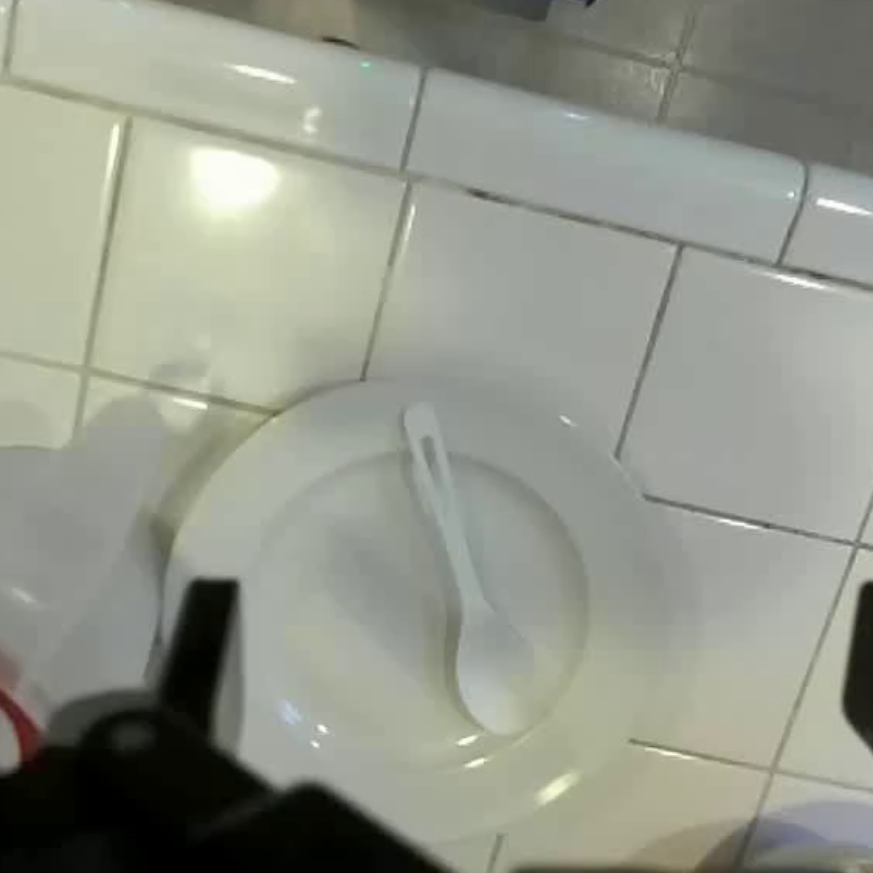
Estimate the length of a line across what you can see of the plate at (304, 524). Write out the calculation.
Physical size: about 20.9 cm
Opposite edges: (189, 513), (646, 688)
Size in the image = sqrt((646 - 189)^2 + (688 - 513)^2) = 489 px
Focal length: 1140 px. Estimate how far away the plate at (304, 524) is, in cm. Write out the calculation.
Distance from the camera = focal length * physical size / size in the image = 1140 * 20.9 / 489 = 48.7 cm
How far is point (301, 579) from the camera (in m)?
0.485
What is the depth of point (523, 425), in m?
0.456
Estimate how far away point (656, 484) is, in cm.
47.9
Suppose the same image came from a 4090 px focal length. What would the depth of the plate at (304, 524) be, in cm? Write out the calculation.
Distance from the camera = focal length * physical size / size in the image = 4090 * 20.9 / 489 = 174.8 cm
